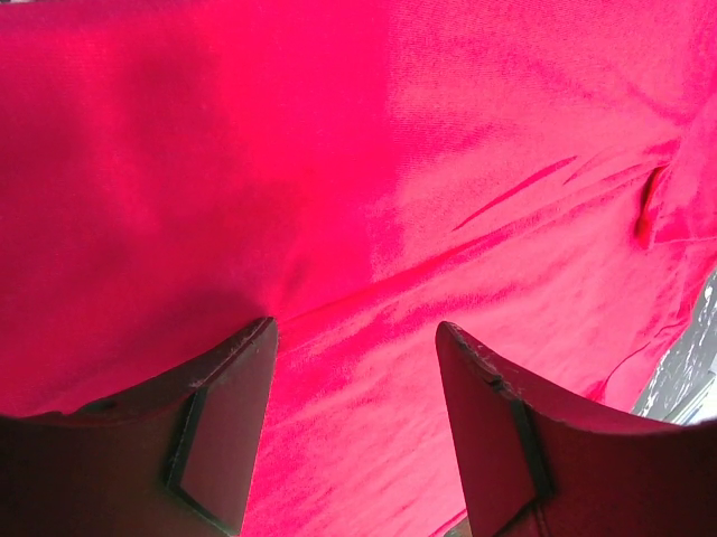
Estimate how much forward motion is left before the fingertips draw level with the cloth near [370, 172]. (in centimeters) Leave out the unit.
4.3

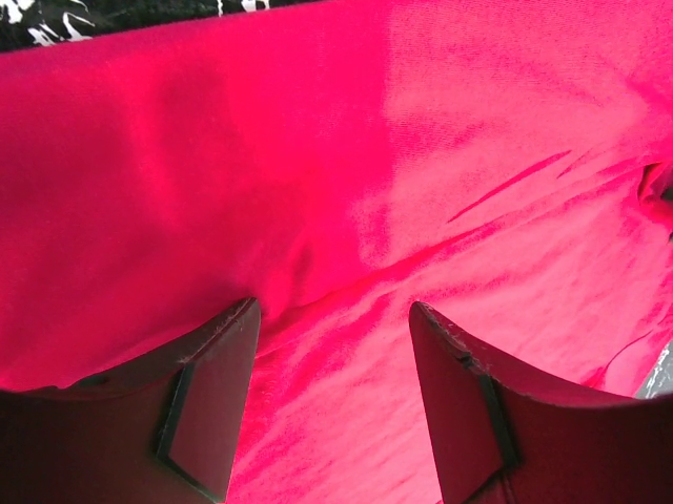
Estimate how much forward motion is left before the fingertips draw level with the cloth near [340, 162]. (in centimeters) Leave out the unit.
3.9

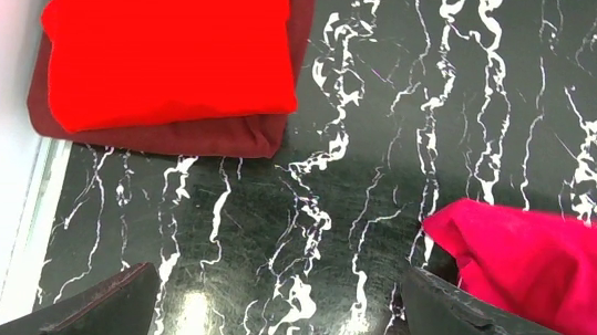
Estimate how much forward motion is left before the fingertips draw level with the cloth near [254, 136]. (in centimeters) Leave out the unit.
21.1

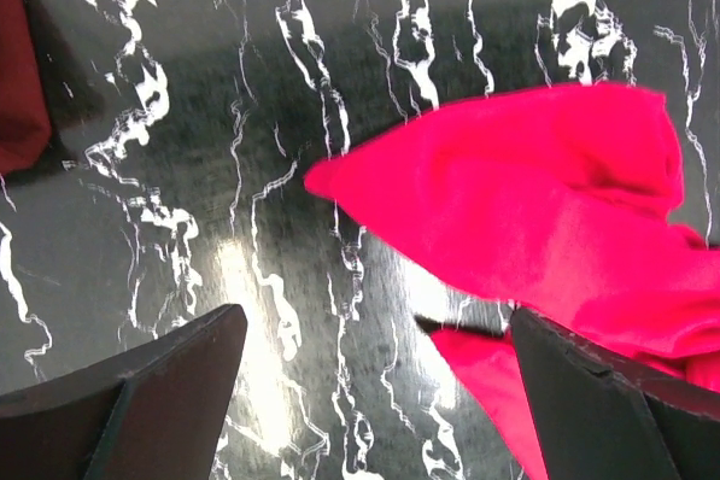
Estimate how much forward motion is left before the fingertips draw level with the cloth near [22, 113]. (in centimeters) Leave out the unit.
12.5

